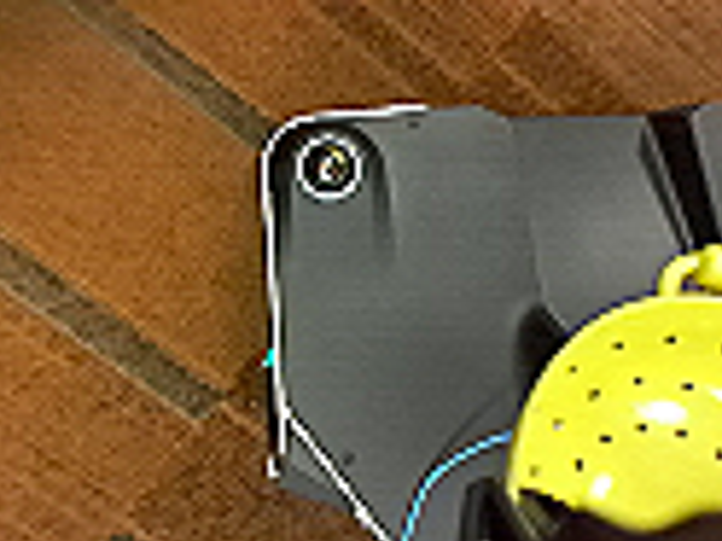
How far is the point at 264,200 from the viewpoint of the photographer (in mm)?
445

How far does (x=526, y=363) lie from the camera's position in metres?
0.426

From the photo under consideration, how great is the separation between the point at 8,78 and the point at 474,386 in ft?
2.245

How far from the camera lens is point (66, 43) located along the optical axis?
71.0 centimetres

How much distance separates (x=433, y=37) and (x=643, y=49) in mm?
349

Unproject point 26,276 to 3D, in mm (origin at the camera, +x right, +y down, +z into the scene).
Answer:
(-404, 7, 679)

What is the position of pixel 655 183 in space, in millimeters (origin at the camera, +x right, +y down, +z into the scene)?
(299, -89, 514)

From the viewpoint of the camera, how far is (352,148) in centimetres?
45.3

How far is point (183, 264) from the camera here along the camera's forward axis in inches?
27.49

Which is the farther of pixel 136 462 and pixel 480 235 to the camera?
pixel 136 462

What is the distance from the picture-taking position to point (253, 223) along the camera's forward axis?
2.327 ft

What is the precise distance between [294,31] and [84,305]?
0.453 m

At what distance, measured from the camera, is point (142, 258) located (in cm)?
69.4

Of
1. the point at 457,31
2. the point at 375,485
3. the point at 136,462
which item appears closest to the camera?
the point at 375,485

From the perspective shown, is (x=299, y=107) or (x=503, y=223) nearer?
(x=503, y=223)

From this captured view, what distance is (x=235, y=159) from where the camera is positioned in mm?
719

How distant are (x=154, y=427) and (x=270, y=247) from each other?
0.369 metres
